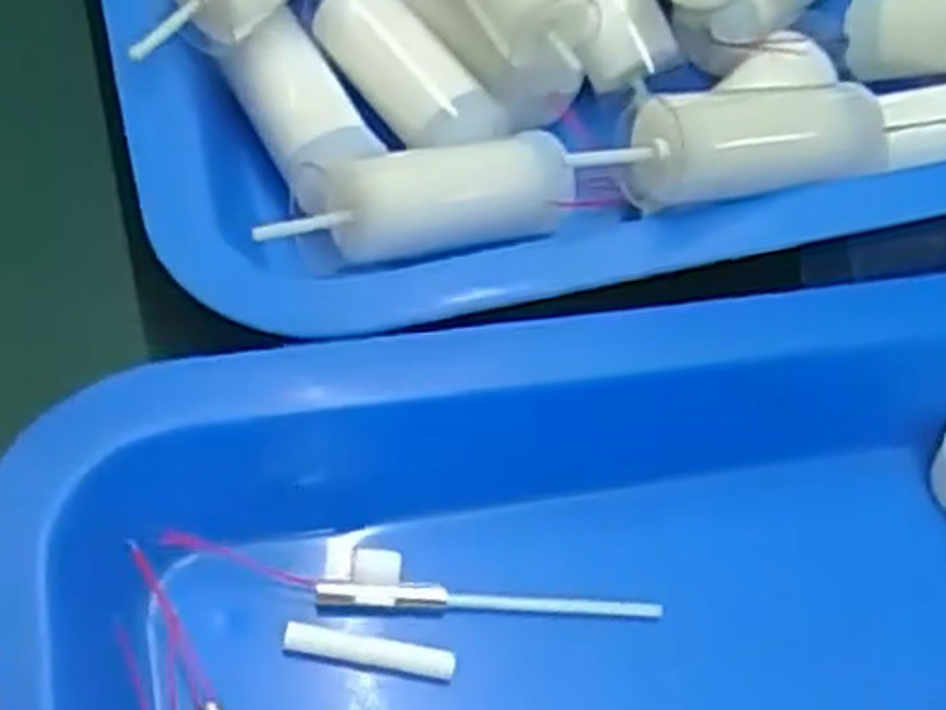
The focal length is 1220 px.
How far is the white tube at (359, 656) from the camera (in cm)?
21.5
